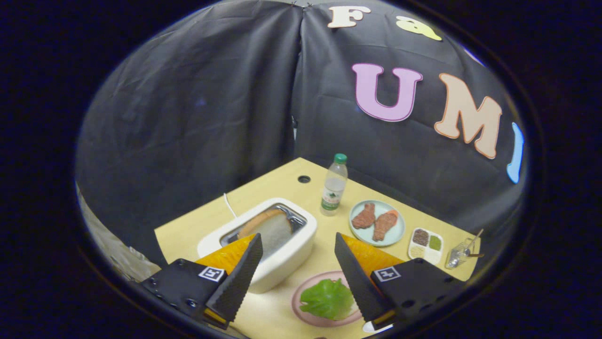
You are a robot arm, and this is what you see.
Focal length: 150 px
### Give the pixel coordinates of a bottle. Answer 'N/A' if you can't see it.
334,186

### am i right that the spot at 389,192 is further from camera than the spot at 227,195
yes

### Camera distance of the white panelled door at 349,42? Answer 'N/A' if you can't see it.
N/A

